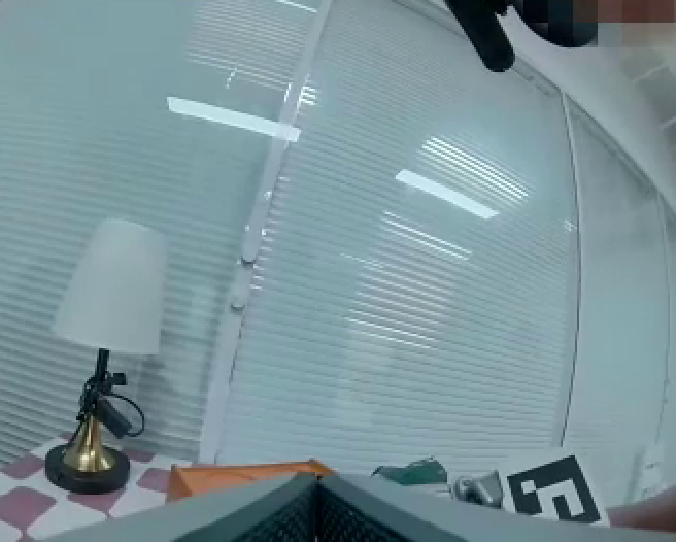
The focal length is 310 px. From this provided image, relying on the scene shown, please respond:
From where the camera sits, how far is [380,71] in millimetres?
882

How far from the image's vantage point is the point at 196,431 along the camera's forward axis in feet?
1.72

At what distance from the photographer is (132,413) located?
49.4 centimetres

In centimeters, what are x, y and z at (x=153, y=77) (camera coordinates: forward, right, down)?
(64.7, -43.4, -49.4)

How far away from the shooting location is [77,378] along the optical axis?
18.53 inches

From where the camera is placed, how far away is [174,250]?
1.931 ft

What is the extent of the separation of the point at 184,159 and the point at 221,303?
1.094 feet

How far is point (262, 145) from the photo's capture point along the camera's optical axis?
2.287 ft

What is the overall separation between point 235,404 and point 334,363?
22.8 centimetres

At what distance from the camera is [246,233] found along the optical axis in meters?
0.63

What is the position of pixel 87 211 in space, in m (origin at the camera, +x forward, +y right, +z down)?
(0.543, -0.518, -0.146)

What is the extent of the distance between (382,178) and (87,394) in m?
0.77

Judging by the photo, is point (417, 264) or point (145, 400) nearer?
point (145, 400)

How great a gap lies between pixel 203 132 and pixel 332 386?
25.24 inches

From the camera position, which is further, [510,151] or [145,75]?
[510,151]

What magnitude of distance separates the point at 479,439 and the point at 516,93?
1.27m

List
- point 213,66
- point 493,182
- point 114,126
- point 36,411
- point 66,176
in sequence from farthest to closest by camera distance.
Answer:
point 493,182
point 213,66
point 114,126
point 66,176
point 36,411

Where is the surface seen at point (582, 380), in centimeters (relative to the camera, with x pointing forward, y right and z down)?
(92.8, 89.2, 35.6)

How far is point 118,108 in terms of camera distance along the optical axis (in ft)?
1.98

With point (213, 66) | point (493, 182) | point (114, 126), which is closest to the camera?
point (114, 126)

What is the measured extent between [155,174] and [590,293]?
4.709 ft

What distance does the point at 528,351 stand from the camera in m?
0.85

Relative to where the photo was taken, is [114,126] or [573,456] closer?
[573,456]
